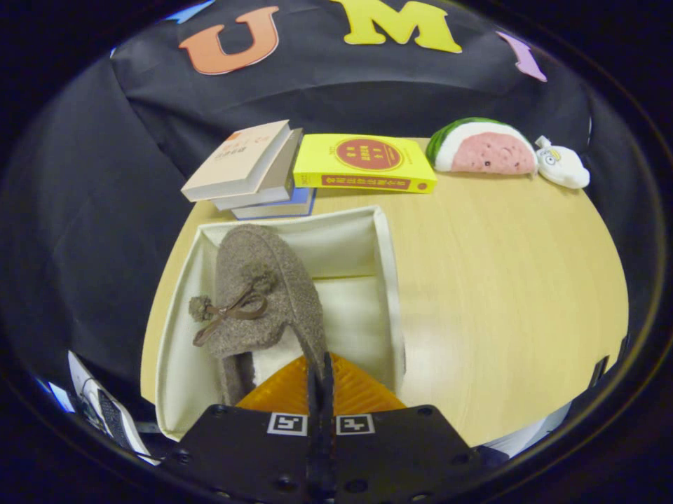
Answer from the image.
Between the watermelon-slice toy at column 484, row 148 and the open white box at column 390, row 293, the greater distance from the camera belongs to the watermelon-slice toy.
Between the yellow book at column 365, row 162 and the spot at pixel column 161, row 362, the greater distance from the camera belongs to the yellow book at column 365, row 162.
Between the spot at pixel column 404, row 229 and the pale wooden worktop at column 505, row 293, the greater distance from the camera belongs to the spot at pixel column 404, row 229.
Between the spot at pixel column 453, row 397 and the spot at pixel column 194, row 114, the greater distance from the camera belongs to the spot at pixel column 194, row 114.
Between the spot at pixel column 462, row 201 and the spot at pixel column 174, row 344, the greater distance from the camera belongs to the spot at pixel column 462, row 201.
In this image, the depth of the spot at pixel column 364, row 363 is roughly 24 cm.
